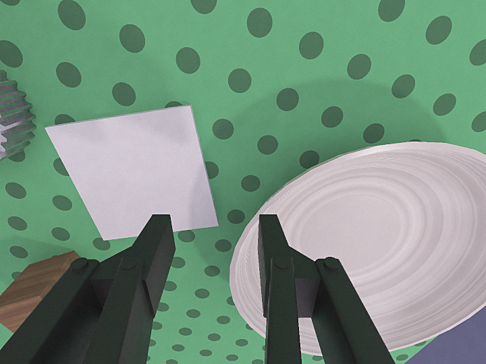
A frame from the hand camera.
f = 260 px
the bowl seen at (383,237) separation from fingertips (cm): 14.3
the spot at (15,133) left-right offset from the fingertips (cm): left 10.8
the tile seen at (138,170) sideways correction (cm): left 5.3
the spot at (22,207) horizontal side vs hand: left
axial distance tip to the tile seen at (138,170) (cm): 6.0
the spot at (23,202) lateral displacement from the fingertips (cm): left 13.6
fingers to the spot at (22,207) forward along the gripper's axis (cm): 6.2
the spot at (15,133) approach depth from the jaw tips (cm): 4.8
